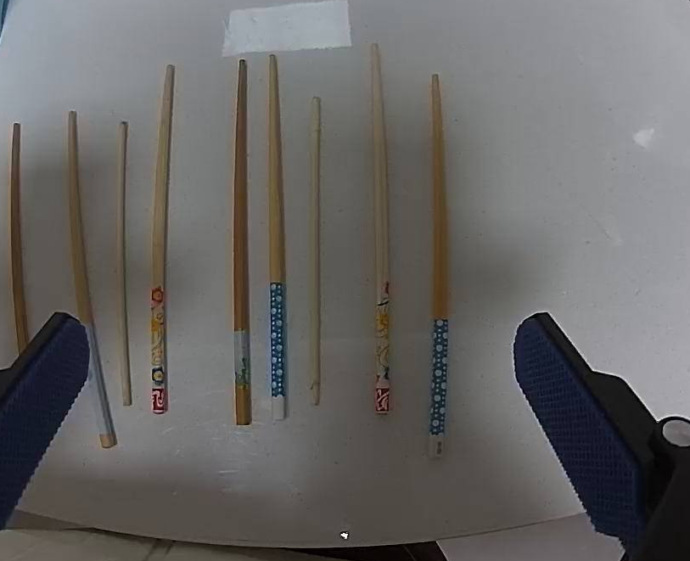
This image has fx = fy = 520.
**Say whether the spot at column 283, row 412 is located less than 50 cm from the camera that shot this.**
Yes

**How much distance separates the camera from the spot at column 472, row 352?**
29.6 cm

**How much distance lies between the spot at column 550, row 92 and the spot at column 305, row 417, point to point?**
26.6 cm

